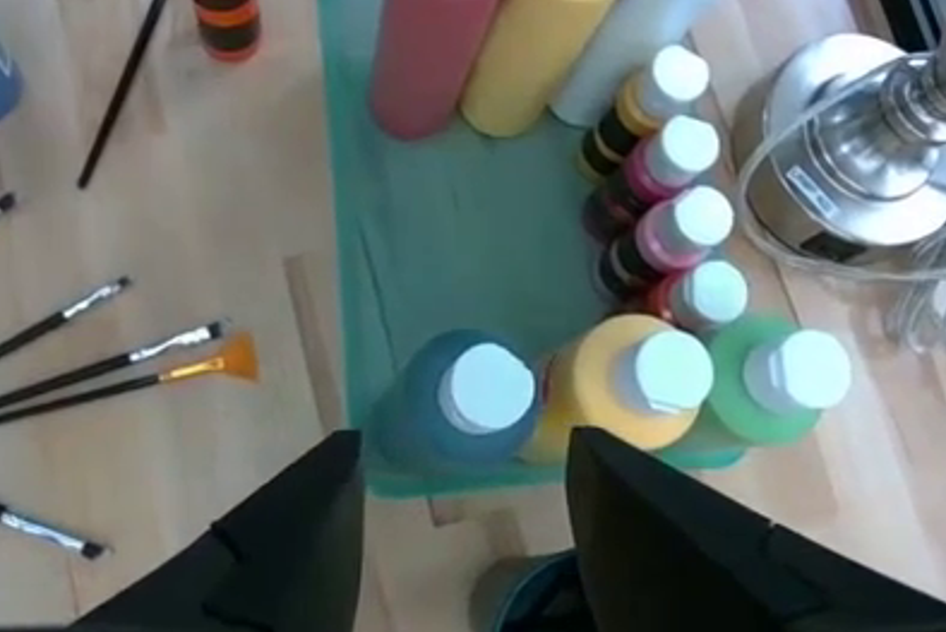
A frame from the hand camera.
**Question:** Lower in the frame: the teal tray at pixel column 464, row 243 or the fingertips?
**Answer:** The fingertips.

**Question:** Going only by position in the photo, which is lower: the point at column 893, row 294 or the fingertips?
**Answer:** The fingertips.

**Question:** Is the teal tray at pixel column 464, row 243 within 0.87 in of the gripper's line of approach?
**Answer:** No.

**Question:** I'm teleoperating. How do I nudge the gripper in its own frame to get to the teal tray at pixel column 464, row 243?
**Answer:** 0.7 in to the right, 1.9 in down, 12.7 in forward.

